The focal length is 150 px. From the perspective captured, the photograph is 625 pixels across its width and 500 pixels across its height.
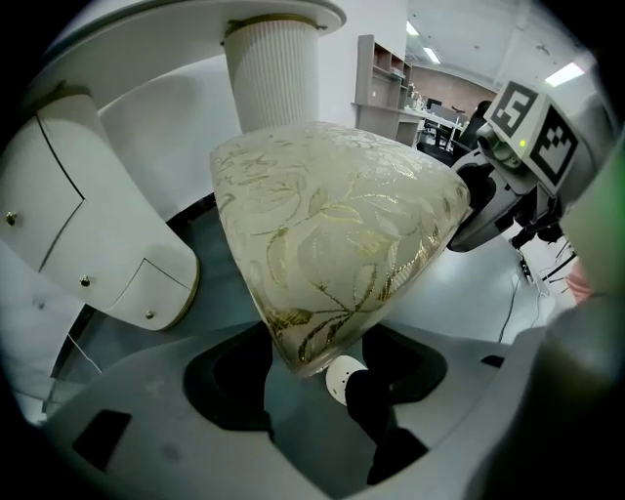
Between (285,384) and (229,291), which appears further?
(229,291)

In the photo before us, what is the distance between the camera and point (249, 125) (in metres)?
0.35

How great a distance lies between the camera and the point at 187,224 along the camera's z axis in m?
0.68

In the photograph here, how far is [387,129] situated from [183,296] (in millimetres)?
1602

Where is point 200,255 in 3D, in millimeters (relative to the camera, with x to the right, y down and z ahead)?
(-507, 29, 562)

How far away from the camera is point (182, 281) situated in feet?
1.31

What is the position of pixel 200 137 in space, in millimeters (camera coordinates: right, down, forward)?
(-529, -518, 484)

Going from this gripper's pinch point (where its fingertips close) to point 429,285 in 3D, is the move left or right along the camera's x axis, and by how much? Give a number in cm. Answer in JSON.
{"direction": "right", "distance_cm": 41.8}

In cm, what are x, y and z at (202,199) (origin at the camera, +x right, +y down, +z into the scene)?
(-62.2, -27.2, 68.3)

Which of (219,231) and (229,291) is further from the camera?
(219,231)

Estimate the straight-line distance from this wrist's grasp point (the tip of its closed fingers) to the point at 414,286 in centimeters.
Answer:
50.3

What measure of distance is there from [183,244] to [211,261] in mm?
134

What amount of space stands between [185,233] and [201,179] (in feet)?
0.98

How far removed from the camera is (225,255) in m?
0.56

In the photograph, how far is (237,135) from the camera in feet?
1.98

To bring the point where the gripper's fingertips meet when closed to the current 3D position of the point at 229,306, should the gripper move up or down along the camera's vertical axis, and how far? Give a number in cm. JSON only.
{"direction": "down", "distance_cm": 14.3}

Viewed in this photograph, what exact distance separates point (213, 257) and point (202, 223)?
270 mm

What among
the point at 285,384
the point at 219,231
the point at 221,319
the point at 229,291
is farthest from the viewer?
the point at 219,231

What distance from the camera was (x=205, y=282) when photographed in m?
0.49

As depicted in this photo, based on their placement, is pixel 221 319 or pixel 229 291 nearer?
pixel 221 319

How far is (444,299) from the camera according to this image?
42.9 centimetres

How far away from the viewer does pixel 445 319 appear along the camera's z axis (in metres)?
0.39

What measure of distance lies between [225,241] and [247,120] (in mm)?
488

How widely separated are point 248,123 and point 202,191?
0.52 meters

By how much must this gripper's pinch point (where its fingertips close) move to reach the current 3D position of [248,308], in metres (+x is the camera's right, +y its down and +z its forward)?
(-0.228, 0.144, 0.337)

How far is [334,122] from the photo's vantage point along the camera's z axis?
0.95m

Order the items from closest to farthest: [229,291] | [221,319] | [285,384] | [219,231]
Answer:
[285,384] → [221,319] → [229,291] → [219,231]
